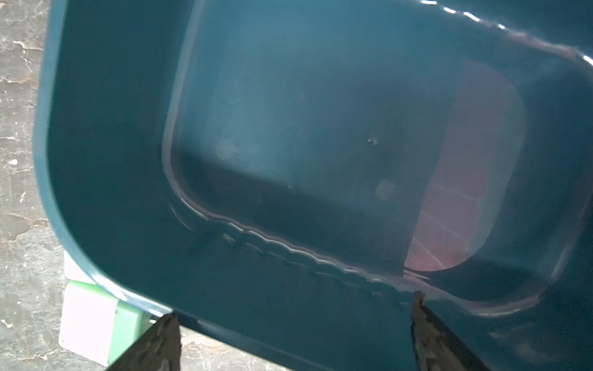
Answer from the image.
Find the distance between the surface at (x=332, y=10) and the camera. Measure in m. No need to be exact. 0.14 metres.
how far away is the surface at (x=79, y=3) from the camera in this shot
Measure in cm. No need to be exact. 10 centimetres.
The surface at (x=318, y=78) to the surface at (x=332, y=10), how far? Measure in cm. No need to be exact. 3 centimetres.
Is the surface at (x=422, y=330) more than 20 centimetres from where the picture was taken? No.
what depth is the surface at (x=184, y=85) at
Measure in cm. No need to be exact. 15 centimetres.
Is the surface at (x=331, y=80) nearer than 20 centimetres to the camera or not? Yes.
